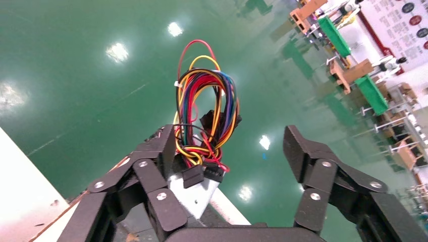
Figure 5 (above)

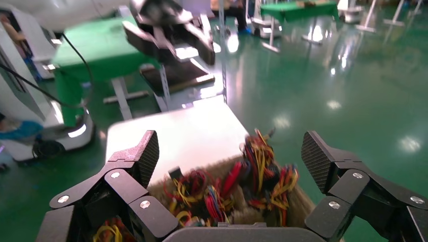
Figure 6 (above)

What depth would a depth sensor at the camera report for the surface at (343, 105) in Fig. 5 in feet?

12.6

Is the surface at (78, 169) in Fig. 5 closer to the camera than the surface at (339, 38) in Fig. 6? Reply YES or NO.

YES

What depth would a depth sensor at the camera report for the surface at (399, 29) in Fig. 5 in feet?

11.6

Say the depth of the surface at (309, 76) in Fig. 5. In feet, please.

11.6

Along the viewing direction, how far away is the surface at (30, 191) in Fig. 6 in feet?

4.8

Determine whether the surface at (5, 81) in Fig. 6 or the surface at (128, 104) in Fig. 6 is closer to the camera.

surface at (5, 81) in Fig. 6

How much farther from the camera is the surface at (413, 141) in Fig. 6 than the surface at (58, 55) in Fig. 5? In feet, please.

1.8

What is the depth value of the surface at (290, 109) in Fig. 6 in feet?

7.3

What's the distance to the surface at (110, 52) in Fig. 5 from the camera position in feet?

4.8

